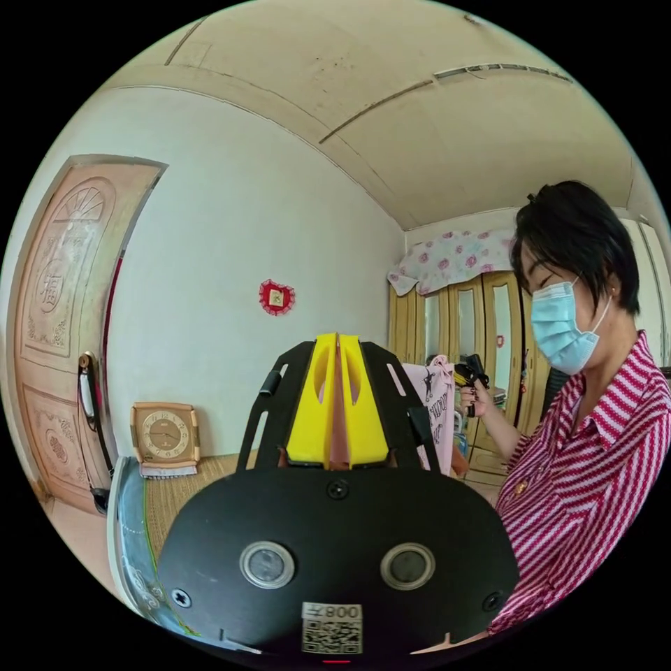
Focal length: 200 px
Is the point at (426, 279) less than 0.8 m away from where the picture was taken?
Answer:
no
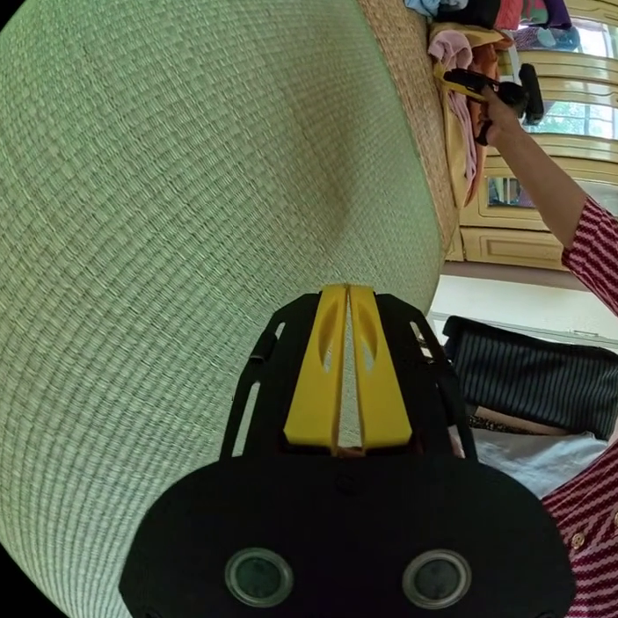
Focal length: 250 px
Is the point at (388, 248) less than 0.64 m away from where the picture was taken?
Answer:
yes
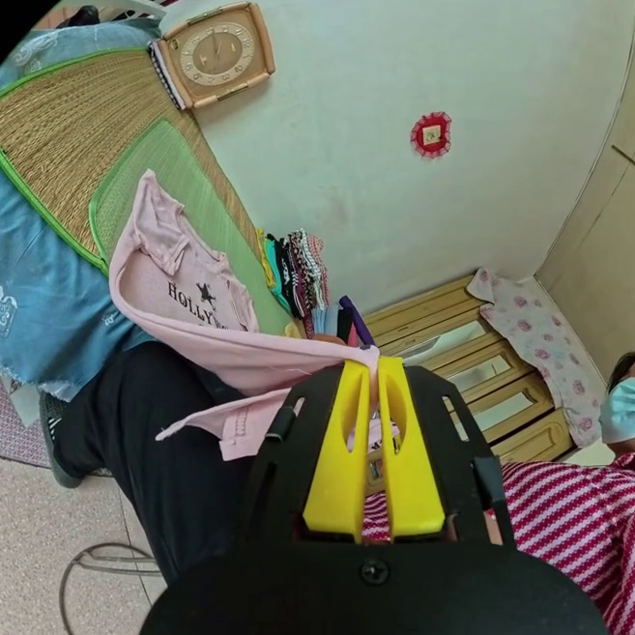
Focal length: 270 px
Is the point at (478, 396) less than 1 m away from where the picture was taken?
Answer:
no
